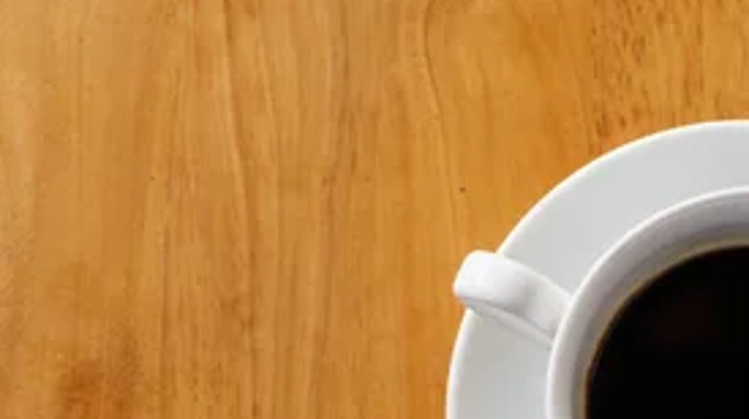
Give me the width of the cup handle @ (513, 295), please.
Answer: Around 13 mm.
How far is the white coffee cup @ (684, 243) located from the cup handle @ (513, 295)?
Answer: Around 44 mm.
